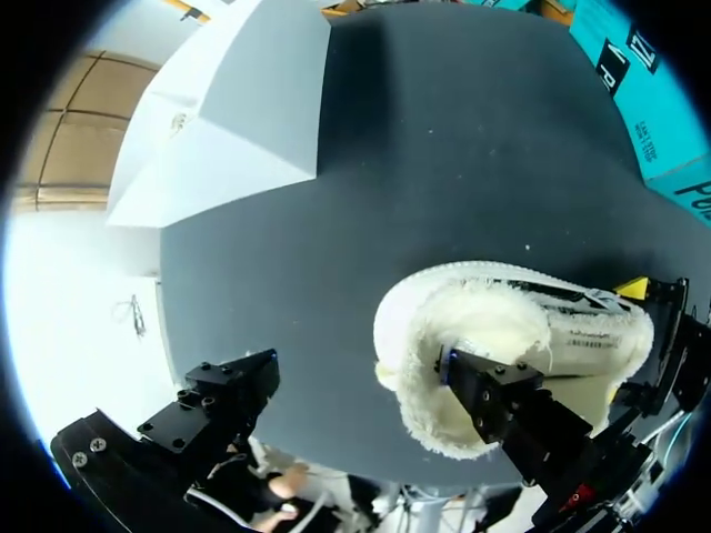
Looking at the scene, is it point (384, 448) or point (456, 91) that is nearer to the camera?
point (456, 91)

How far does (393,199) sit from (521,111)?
0.541ft

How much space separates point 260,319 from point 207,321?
0.409 ft

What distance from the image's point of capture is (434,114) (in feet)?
0.581

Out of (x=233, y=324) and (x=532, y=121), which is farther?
(x=233, y=324)

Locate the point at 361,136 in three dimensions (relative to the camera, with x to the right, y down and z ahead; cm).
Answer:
(0.0, -13.3, 20.1)

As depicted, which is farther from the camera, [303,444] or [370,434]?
[303,444]

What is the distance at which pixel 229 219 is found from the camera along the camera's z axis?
0.263 metres

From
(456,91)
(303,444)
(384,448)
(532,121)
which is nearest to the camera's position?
(532,121)

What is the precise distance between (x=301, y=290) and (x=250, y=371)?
6.12 inches

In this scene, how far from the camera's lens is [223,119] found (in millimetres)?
99

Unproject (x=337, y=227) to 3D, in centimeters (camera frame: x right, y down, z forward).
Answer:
(-2.2, -4.2, 21.4)

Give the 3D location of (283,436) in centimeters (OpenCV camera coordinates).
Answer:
(-11.0, 23.2, 26.0)

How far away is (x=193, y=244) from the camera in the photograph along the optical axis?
297 mm

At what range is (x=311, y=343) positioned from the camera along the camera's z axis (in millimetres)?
230

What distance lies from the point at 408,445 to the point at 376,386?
3.33 inches

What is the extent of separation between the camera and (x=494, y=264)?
0.158 metres

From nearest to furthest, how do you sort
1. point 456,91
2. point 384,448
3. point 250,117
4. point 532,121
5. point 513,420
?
point 513,420 → point 250,117 → point 532,121 → point 456,91 → point 384,448

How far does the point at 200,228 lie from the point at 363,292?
0.269m

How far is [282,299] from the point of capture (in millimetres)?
239

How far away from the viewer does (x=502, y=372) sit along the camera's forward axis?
0.226 feet

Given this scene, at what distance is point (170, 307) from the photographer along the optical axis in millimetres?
345

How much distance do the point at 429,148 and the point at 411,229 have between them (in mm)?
77
